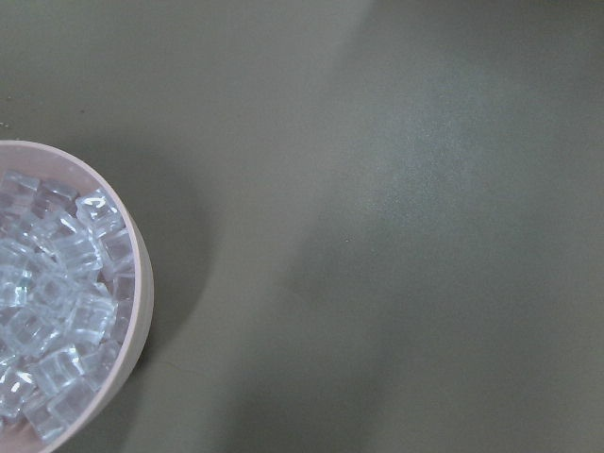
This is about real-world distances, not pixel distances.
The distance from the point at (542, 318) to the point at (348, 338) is 14 centimeters.
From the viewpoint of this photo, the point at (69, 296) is 29 centimeters away.
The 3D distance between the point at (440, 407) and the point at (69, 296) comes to 27 centimeters.
